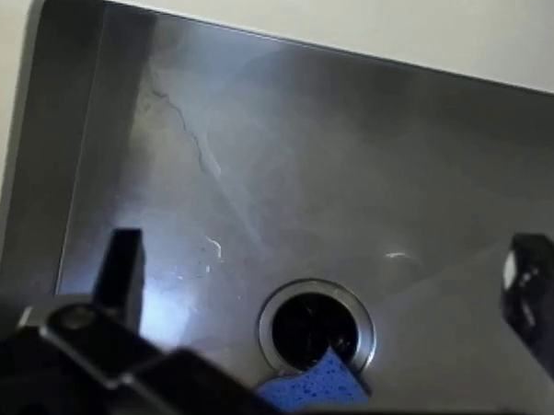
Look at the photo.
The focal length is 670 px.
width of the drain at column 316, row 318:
4.5 in
